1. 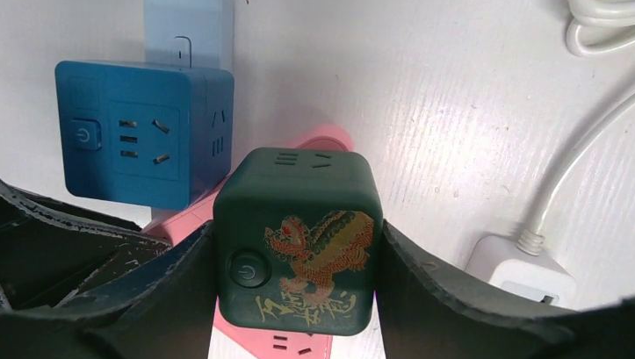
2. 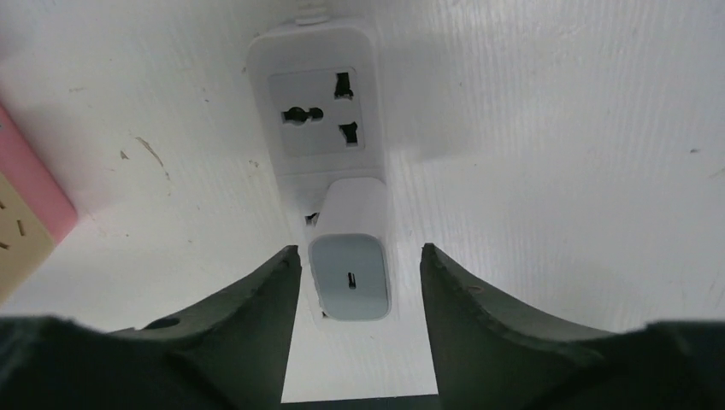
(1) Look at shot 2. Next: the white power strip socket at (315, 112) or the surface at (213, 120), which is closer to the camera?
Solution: the white power strip socket at (315, 112)
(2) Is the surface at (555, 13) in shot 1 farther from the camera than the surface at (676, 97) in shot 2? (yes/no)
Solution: yes
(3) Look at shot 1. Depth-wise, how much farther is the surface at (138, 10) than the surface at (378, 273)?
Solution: ~4.0 inches
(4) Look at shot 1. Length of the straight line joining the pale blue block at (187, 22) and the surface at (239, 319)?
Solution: ~6.2 inches
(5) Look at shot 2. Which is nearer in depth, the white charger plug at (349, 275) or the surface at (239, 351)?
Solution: the surface at (239, 351)
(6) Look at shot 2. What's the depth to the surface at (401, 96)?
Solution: ~6.6 inches
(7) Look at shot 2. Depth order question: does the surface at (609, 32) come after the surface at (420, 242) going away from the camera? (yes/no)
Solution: no
